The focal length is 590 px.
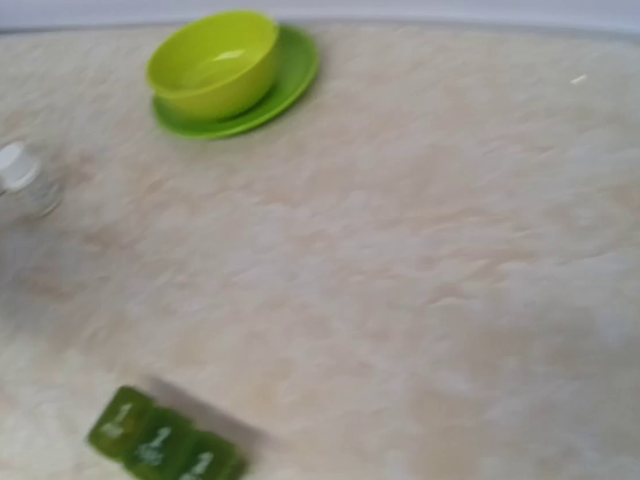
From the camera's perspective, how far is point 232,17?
48.5 centimetres

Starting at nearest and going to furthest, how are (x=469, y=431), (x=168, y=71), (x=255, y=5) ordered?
(x=469, y=431)
(x=168, y=71)
(x=255, y=5)

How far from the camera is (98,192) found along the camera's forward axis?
470 mm

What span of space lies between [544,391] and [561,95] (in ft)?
0.763

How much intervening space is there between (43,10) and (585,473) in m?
0.805

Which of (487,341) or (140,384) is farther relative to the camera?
(140,384)

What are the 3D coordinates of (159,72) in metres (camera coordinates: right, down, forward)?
(-0.135, -0.140, 0.472)

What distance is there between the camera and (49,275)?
425 mm

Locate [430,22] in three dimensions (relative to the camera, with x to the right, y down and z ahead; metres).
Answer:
(0.101, -0.201, 0.517)

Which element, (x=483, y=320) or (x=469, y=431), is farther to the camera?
(x=483, y=320)

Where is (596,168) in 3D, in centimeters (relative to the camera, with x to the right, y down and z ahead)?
(18.4, -4.8, 36.5)

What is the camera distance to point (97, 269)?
416 millimetres

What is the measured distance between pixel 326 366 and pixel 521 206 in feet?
0.524

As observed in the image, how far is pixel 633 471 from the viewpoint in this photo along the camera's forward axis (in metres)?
0.253

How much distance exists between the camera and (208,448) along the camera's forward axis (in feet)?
0.947

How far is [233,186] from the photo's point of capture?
17.06 inches

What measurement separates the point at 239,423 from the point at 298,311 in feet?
0.249

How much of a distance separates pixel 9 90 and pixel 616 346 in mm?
661

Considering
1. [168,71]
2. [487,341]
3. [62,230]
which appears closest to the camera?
[487,341]

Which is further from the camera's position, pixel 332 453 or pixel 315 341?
pixel 315 341

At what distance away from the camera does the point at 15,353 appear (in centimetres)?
38.7

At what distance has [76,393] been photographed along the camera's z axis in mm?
355

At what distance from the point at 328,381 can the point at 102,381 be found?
0.147 m
